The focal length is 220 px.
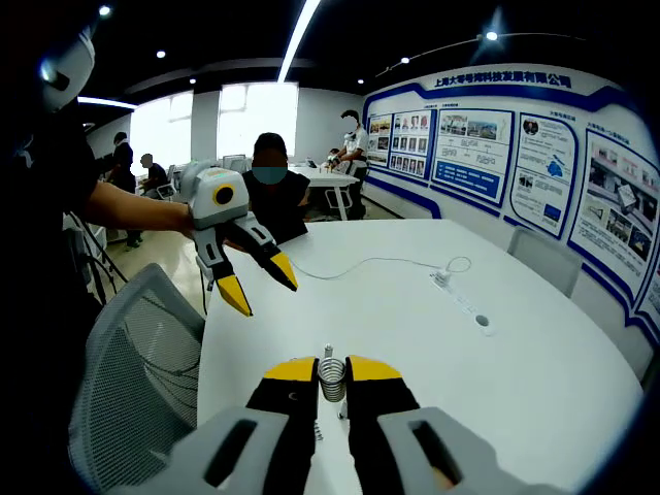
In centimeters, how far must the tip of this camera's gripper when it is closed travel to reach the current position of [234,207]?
21.8

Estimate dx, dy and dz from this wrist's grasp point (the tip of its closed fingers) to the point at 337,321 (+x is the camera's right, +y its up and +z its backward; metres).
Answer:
(0.003, -0.071, -0.296)

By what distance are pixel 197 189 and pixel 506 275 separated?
91.3cm

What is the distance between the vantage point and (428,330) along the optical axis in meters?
0.403

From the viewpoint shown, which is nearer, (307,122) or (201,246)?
(201,246)

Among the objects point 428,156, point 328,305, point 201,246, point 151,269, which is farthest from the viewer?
point 428,156

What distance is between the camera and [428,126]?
2.504m

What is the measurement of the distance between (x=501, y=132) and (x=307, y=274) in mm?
2393

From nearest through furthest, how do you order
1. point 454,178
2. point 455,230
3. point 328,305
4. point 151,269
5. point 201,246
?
point 201,246
point 151,269
point 328,305
point 455,230
point 454,178

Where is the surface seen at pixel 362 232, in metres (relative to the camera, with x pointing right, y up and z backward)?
(0.113, 0.089, -0.861)

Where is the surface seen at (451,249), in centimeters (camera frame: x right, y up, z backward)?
(46.8, 2.3, -78.1)

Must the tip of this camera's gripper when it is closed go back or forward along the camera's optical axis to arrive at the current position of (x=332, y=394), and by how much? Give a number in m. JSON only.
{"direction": "back", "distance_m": 0.019}

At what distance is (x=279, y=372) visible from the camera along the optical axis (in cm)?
8.3

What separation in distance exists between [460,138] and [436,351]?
2675 mm

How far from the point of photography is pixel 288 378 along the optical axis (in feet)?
0.256

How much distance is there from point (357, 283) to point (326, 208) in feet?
7.183

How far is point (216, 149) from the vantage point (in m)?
3.687

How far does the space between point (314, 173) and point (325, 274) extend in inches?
88.90

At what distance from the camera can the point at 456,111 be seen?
77.13 inches

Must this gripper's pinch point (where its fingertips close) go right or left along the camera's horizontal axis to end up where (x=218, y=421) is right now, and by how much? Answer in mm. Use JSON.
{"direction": "left", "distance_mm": 39}

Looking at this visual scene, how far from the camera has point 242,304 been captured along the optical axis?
0.681 feet

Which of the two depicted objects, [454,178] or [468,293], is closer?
[468,293]

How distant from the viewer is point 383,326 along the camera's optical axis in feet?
1.359

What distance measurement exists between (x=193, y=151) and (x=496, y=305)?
16.878 feet

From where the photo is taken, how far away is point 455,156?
86.48 inches

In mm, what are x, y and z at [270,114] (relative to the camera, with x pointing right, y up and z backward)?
(-1326, 2929, -3737)

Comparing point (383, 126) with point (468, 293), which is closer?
point (468, 293)
